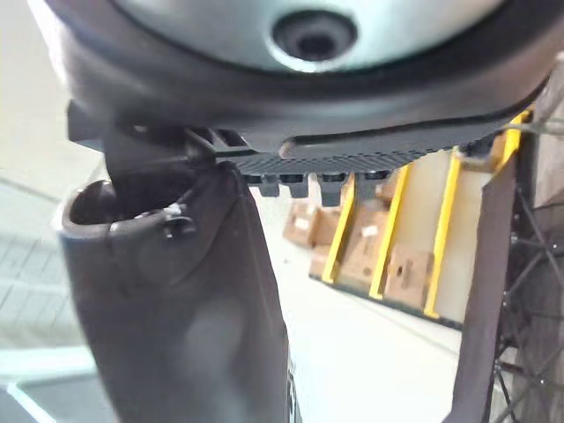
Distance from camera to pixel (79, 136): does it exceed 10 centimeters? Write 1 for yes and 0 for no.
0
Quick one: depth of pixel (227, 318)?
6.3 centimeters
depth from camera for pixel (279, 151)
6.5 centimeters
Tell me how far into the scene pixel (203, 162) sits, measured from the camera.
6.2 centimeters
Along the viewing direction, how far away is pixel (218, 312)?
6.1 centimeters
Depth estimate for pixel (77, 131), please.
6.2 centimeters
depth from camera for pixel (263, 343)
7.4 centimeters
